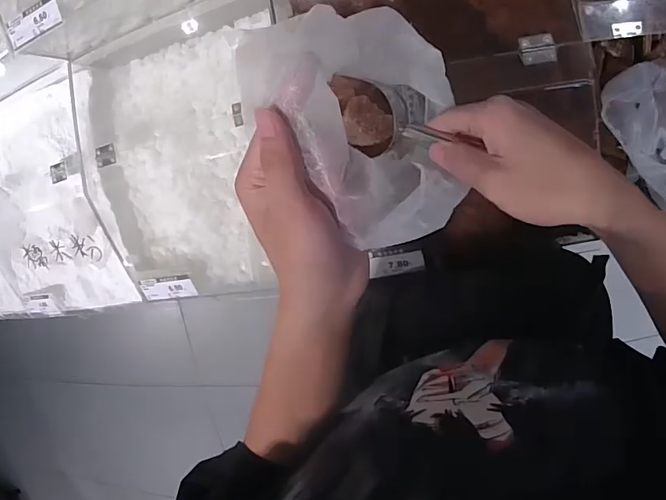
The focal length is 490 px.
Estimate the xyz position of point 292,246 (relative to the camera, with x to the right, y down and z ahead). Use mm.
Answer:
(-23, -2, 282)

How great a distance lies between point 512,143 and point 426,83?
102 mm

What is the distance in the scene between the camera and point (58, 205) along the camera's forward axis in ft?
2.36

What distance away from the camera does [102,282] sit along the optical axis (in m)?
0.74

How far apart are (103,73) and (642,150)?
2.545ft

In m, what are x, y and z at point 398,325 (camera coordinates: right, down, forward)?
(0.067, 0.078, 0.491)

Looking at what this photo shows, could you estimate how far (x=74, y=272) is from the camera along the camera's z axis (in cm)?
74.5

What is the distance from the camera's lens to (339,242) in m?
0.28

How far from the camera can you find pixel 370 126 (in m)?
0.37

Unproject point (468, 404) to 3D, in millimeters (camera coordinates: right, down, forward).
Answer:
(92, 107, 316)

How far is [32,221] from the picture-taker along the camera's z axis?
74.7 centimetres

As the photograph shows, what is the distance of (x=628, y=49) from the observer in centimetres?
56.4

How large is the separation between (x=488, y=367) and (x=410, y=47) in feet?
0.83

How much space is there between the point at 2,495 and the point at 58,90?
3.27 metres

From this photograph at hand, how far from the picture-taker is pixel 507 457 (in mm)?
261

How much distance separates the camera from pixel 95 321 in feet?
6.35
